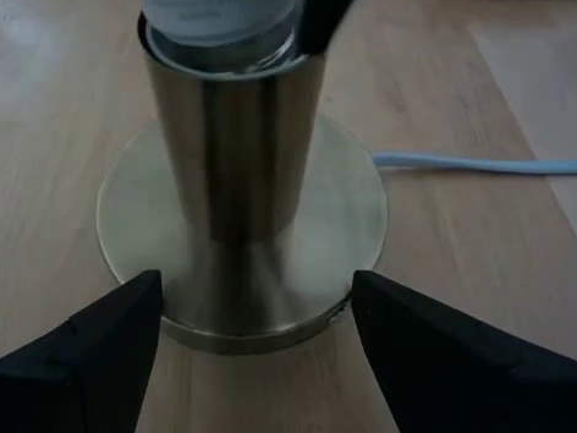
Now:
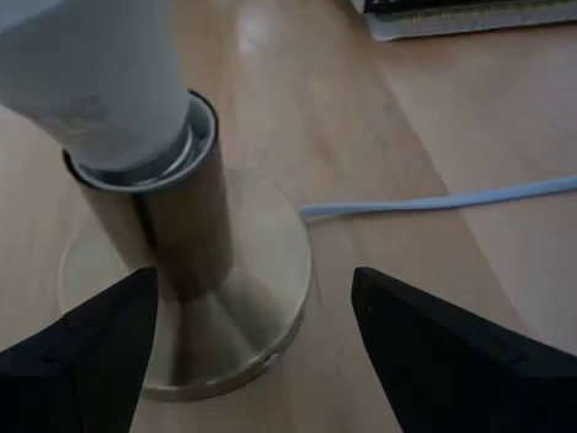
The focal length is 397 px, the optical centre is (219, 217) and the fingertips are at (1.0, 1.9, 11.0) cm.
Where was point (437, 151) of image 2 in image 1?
[524, 114]
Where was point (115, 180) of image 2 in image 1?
[188, 61]
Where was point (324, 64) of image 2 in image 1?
[403, 10]
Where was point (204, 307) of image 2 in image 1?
[251, 255]
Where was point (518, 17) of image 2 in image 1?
out of view
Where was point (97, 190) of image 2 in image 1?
[165, 67]
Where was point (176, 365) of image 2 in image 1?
[210, 311]
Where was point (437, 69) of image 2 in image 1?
[532, 30]
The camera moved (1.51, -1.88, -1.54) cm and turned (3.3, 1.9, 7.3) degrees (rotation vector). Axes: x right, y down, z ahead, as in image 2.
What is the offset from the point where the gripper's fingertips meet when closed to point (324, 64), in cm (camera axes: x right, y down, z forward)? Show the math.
Same point in image 1: (403, 10)
Lens distortion: small
Corrected for the turn = (403, 10) rotated by (-3.3, -1.9, -7.3) degrees = (357, 21)
Disparity in y = 21 − 64 = -43 px
Pixels from centre = 21 − 217 = -196 px
Depth = (focal length × move down − pixels from centre × move ahead) / disparity = (397 × (-1.88) − (-196) × (-1.54)) / (-43) = (-746.36 − 301.84) / (-43) = -1048.2 / (-43) = 24.4 cm
Right of the camera = (x − centre x) × depth / focal length = (324 − 219) × 24.4 / 397 = 6.5 cm
Down from the camera = (y − centre y) × depth / focal length = (64 − 217) × 24.4 / 397 = -9.4 cm
From the fingertips = (right, down, depth) − fingertips = (6.5, -9.4, 24.4) − (1.0, 1.9, 11.0) = (5.5, -11.3, 13.4) cm
Is that point where the fingertips would close? no
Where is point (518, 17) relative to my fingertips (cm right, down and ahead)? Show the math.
Same point in image 1: out of view, so can't triangulate
Depth by eye ≈ 24.3 cm
Right of the camera ≈ 18.6 cm
Down from the camera ≈ -12.4 cm
From the fingertips = (right, down, depth) − fingertips = (18.6, -12.4, 24.3) − (1.0, 1.9, 11.0) = (17.6, -14.3, 13.3) cm
Is that point where the fingertips would close? no
